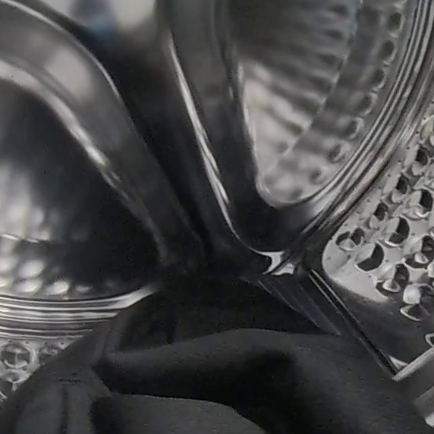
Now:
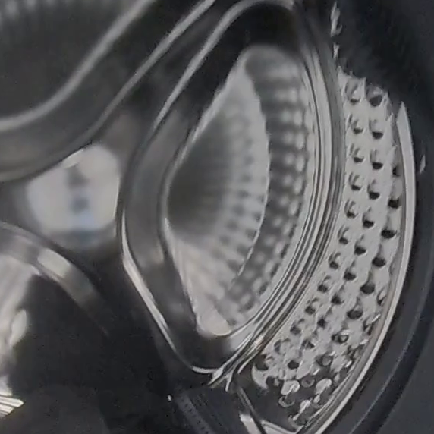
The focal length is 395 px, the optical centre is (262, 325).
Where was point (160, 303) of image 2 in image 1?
[215, 137]
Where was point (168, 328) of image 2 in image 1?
[223, 180]
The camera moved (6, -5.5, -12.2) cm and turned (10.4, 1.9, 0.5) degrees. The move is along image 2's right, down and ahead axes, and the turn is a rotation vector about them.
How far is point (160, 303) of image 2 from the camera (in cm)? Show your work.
In image 1: (215, 137)
Lens distortion: too large to triangulate
Depth by eye ~ 38.1 cm
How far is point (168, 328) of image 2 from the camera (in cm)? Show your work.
In image 1: (223, 180)
Lens distortion: too large to triangulate
Depth by eye ~ 39.9 cm
